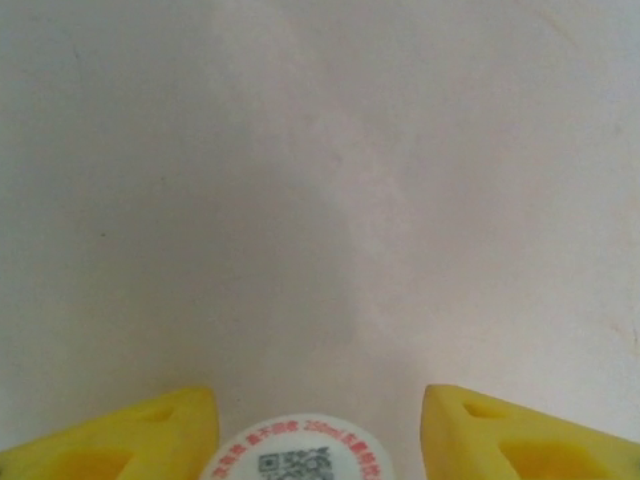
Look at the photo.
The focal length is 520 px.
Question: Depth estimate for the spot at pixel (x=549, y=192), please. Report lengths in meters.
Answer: 0.108

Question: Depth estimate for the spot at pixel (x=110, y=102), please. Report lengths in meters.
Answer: 0.072

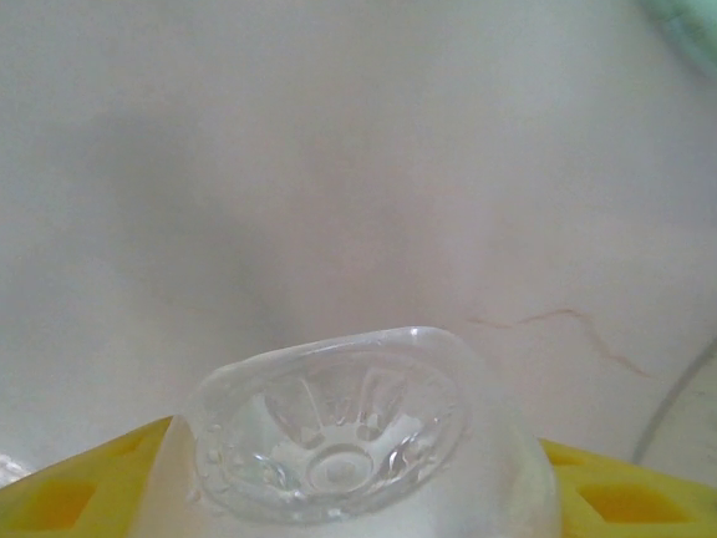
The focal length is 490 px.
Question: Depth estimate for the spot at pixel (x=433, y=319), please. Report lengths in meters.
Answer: 0.178

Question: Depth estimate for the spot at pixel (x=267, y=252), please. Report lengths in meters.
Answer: 0.147

